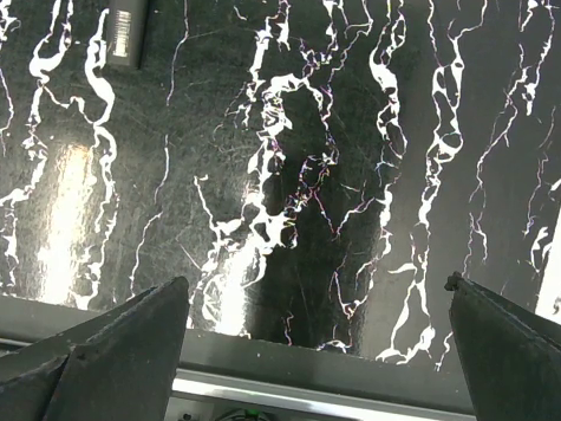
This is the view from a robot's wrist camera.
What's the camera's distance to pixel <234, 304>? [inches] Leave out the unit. 15.1
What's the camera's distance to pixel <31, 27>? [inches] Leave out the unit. 14.5
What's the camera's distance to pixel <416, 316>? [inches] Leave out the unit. 15.2
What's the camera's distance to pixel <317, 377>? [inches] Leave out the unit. 15.5
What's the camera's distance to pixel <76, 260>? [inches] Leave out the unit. 14.9
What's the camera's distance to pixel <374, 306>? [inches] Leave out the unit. 15.2
